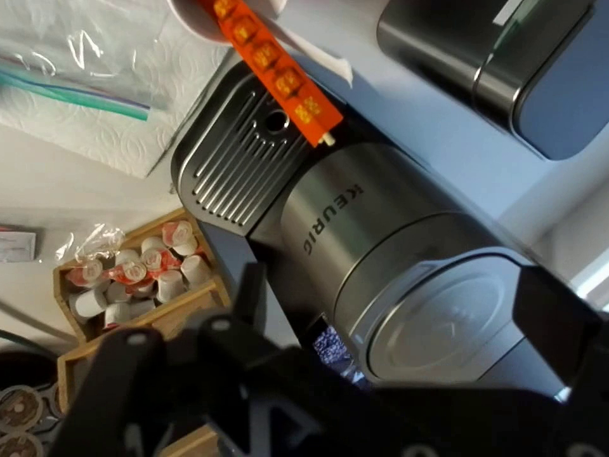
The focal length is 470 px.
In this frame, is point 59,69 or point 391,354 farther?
point 59,69

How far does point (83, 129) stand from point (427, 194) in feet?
1.06

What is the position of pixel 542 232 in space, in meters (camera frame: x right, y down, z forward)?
(0.465, 0.008, 0.915)

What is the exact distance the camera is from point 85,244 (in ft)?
1.65

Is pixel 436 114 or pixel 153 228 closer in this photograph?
pixel 153 228

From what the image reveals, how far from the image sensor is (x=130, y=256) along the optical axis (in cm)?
51.7

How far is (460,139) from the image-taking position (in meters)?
0.67

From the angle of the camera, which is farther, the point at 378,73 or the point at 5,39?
the point at 378,73

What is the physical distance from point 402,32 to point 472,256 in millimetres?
319

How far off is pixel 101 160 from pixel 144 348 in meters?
0.40

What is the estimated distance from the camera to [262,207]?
0.53 meters

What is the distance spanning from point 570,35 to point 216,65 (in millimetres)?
308

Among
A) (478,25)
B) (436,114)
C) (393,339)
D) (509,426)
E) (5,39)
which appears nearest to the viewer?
(509,426)

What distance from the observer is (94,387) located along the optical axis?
3.60 inches

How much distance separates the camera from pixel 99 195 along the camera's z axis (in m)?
0.48

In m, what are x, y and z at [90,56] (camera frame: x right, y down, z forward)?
(-0.181, -0.145, 0.393)

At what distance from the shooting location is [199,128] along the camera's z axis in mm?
458

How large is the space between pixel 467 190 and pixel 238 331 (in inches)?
27.37

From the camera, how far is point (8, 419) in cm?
48.9

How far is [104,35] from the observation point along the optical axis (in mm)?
388

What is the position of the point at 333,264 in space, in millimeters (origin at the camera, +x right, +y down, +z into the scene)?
(18, 22, 286)

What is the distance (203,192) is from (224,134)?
67 mm

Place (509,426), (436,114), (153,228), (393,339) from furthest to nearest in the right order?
(436,114) → (153,228) → (393,339) → (509,426)
